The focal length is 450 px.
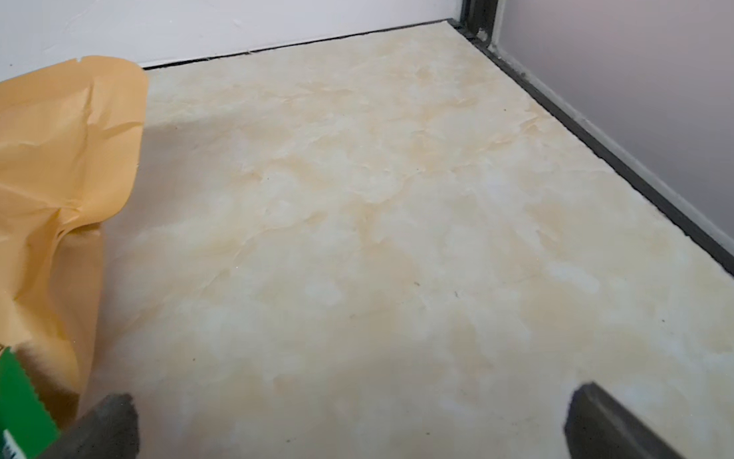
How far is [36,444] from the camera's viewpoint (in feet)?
0.484

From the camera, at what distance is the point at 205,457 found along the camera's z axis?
0.187 m

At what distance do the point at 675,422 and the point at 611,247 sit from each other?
8.6cm

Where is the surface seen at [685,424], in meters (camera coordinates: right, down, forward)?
(0.127, 0.071, 0.197)

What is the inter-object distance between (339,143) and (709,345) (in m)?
0.226

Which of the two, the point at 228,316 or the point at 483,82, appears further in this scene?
the point at 483,82

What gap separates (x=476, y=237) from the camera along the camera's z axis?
0.850 feet

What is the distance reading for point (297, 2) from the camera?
1.449 feet

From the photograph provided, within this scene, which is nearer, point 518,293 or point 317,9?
point 518,293

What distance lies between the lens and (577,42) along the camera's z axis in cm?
39.1

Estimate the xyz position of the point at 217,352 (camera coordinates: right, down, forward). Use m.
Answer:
(-0.070, 0.052, 0.214)

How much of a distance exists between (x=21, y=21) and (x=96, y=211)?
0.317 meters

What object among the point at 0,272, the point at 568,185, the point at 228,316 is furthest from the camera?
the point at 568,185

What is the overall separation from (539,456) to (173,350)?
160 millimetres

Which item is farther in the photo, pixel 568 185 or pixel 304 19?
pixel 304 19

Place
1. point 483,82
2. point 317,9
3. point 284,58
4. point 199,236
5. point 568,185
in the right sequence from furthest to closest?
point 317,9, point 284,58, point 483,82, point 568,185, point 199,236

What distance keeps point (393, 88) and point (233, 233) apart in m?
0.182

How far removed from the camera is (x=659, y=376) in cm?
20.8

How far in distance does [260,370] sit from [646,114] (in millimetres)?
332

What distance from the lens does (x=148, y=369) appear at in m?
0.209

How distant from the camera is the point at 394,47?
0.413 metres

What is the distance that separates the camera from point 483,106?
1.132 feet

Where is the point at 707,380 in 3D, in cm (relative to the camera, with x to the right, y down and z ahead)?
(14.5, 5.8, 20.7)
